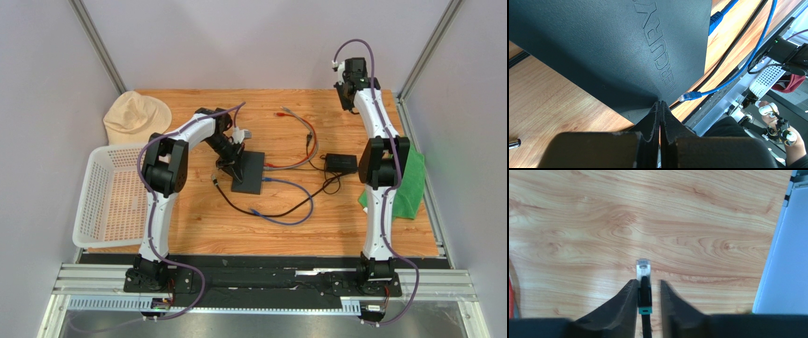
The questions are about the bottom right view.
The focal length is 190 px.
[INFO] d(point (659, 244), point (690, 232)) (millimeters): 46
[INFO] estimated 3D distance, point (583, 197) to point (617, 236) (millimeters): 57
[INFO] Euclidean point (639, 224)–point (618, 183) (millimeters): 52
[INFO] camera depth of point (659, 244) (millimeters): 253
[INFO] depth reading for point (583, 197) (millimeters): 211
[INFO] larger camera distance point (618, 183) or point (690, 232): point (690, 232)
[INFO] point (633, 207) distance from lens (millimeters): 232
